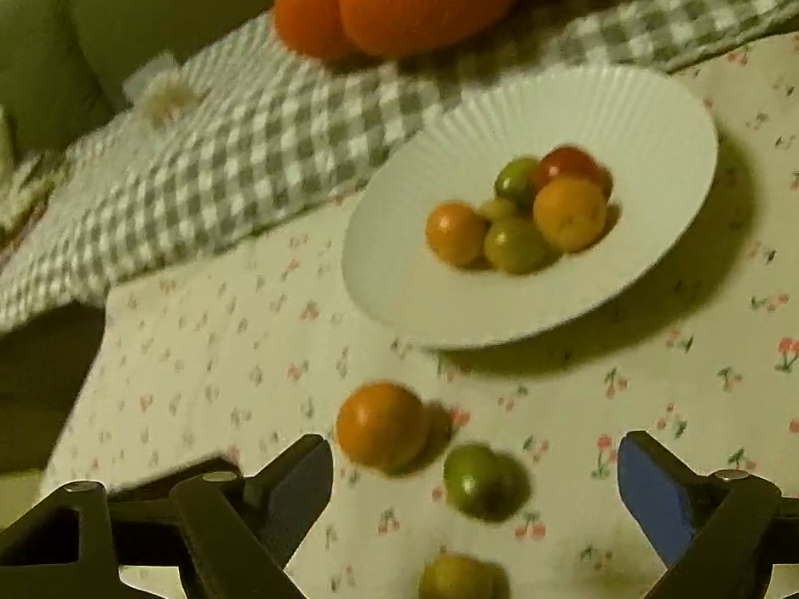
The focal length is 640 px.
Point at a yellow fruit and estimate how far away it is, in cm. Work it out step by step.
Location: (571, 205)
Edges: (545, 239), (598, 185)
Span in the image = √((598 - 545)² + (239 - 185)²) = 76 px
Physical span ≈ 3.7 cm
Depth = focal length × physical span / span in the image = 640 × 3.7 / 76 = 31.2 cm
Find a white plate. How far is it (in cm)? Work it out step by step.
Location: (643, 124)
Edges: (347, 291), (710, 119)
Span in the image = √((710 - 347)² + (291 - 119)²) = 402 px
Physical span ≈ 20.3 cm
Depth = focal length × physical span / span in the image = 640 × 20.3 / 402 = 32.3 cm
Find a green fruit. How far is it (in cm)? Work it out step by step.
Location: (515, 247)
Edges: (496, 221), (532, 271)
Span in the image = √((532 - 496)² + (271 - 221)²) = 62 px
Physical span ≈ 3.1 cm
Depth = focal length × physical span / span in the image = 640 × 3.1 / 62 = 32.0 cm
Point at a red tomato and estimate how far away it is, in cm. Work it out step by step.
Location: (567, 158)
Edges: (535, 167), (606, 171)
Span in the image = √((606 - 535)² + (171 - 167)²) = 71 px
Physical span ≈ 3.8 cm
Depth = focal length × physical span / span in the image = 640 × 3.8 / 71 = 34.3 cm
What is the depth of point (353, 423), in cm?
26.9
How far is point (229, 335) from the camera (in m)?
0.425
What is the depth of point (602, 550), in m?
0.216
